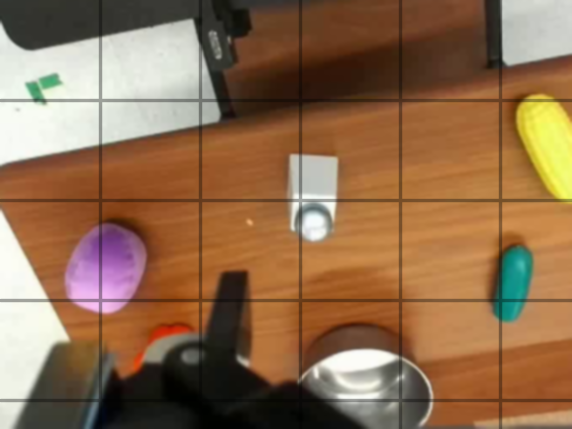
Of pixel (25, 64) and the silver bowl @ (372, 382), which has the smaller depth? The silver bowl @ (372, 382)
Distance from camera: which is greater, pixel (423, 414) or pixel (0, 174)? Pixel (423, 414)
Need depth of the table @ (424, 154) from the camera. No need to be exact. 456 millimeters
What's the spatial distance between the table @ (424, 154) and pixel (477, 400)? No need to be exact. 268 millimeters
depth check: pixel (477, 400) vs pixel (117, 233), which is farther Pixel (477, 400)
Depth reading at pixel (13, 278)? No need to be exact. 1490 millimeters
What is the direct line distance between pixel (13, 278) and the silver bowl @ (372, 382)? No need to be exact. 1161 millimeters
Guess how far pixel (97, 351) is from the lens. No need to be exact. 112 millimeters
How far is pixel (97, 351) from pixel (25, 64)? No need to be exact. 1226 millimeters
